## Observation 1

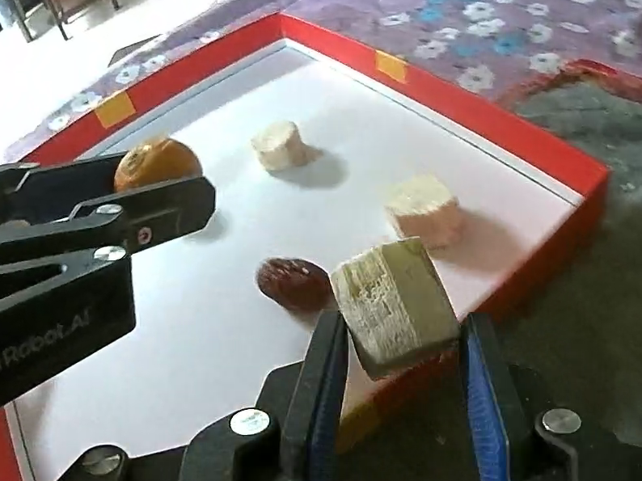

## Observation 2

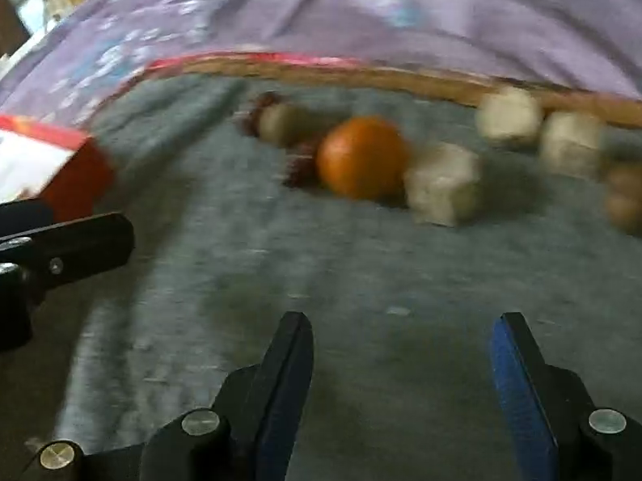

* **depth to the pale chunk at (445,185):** 18.4 centimetres
